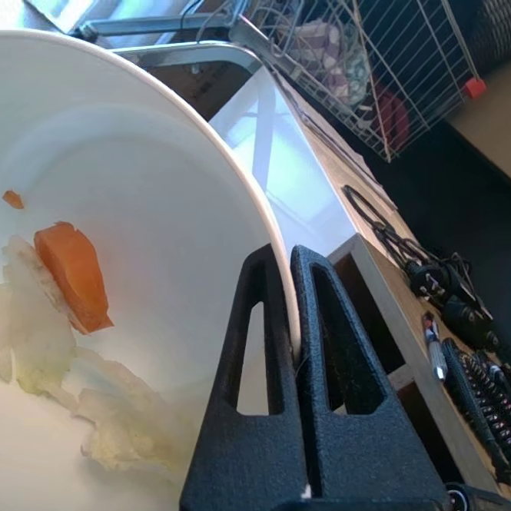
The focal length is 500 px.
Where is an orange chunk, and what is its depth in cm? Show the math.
Position in the image: (65, 250)
Edge pixels: (53, 225), (103, 327)
Size in pixels = √((103 − 53)² + (327 − 225)²) = 114 px
True size ≈ 3.6 cm
Depth = focal length × true size ÷ size in pixels = 500 × 3.6 ÷ 114 = 15.8 cm
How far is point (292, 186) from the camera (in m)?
0.69
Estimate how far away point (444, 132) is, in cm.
112.3
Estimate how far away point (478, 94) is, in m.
1.09
